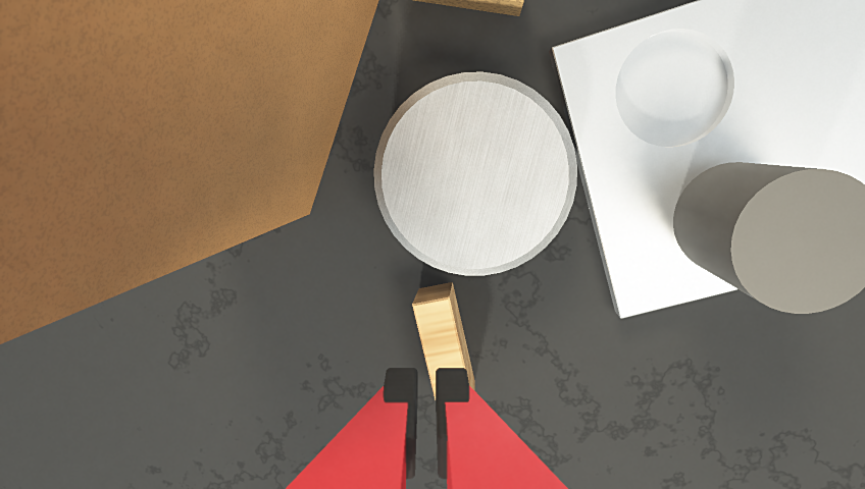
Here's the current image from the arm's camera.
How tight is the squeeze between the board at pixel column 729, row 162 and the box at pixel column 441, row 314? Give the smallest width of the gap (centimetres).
7.2
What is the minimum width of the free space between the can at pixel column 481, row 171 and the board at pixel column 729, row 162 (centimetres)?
0.4
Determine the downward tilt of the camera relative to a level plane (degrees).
78
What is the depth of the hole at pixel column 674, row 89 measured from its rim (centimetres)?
0.6
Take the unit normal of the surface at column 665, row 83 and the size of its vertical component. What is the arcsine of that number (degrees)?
90
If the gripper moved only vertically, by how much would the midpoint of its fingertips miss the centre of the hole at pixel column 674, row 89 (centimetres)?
12.7
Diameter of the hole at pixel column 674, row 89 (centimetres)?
4.9
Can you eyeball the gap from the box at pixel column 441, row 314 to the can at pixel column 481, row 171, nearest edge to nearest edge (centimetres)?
1.2
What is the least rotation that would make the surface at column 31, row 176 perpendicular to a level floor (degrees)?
0
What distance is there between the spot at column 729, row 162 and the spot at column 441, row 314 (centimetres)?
14.2
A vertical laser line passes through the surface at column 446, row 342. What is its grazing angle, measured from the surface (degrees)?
90
